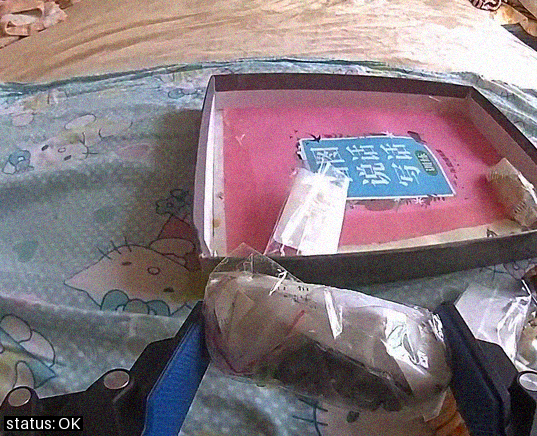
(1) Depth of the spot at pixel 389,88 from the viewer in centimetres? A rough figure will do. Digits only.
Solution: 36
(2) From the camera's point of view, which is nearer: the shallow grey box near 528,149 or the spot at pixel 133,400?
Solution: spot at pixel 133,400
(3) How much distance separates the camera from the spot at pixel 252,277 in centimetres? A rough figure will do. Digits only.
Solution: 11
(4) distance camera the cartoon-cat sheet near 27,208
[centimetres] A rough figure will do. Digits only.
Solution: 26
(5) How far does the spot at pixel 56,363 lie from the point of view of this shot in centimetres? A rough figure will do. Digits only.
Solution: 17
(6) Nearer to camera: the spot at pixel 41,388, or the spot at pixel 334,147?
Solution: spot at pixel 41,388
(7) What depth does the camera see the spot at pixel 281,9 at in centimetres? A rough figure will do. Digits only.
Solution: 66
